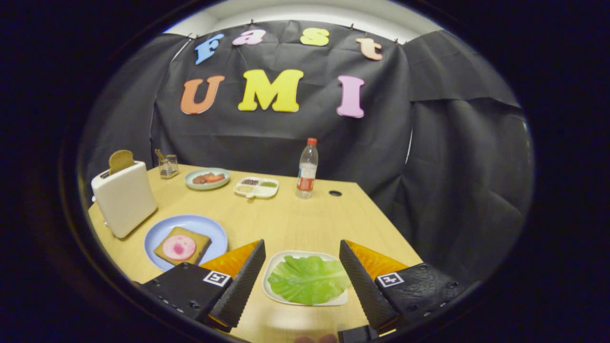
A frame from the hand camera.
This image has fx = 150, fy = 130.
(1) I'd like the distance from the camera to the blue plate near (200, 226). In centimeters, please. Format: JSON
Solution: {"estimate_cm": 27.7}
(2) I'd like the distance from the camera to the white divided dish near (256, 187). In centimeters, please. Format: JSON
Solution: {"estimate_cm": 56.6}
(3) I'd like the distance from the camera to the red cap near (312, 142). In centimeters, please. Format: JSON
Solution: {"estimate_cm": 50.6}
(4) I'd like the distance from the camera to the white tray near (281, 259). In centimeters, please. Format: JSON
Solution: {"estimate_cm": 25.1}
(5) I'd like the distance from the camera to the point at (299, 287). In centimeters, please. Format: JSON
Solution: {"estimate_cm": 18.1}
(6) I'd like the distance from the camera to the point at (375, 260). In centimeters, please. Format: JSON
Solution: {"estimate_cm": 9.5}
